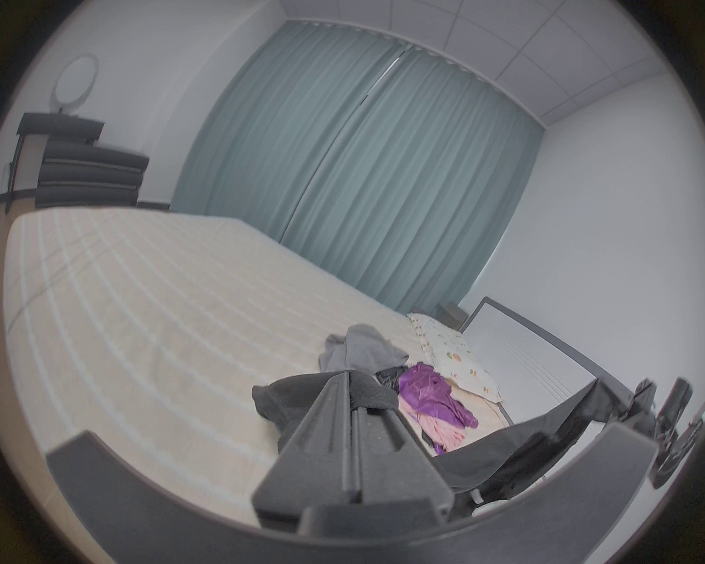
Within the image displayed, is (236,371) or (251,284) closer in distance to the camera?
(236,371)

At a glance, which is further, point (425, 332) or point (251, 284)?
point (425, 332)

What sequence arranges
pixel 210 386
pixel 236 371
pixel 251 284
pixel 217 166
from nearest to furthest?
1. pixel 210 386
2. pixel 236 371
3. pixel 251 284
4. pixel 217 166

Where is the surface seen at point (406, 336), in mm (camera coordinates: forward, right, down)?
(984, 293, 293)

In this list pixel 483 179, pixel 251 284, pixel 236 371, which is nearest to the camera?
pixel 236 371

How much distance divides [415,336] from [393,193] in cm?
110.6

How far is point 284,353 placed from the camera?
0.440 meters

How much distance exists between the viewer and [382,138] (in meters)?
1.348

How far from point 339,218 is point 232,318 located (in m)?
1.271

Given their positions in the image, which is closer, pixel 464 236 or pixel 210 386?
pixel 210 386

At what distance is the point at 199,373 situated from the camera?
264 mm

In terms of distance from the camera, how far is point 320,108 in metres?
1.328

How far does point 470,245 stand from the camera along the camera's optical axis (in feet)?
4.912

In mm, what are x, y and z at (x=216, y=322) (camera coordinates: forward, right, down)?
(392, -325, 98)

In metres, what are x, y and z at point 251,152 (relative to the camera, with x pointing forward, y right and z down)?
(1.471, -0.956, -1.232)

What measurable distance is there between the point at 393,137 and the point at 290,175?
3.058ft

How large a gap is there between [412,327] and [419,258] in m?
0.639

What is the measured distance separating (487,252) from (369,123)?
1.535 metres

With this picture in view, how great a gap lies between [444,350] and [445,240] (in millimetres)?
1035

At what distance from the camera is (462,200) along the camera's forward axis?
142.0 centimetres

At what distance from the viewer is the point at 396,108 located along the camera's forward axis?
1268 mm

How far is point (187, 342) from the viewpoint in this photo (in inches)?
11.71

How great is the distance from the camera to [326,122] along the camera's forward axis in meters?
1.354
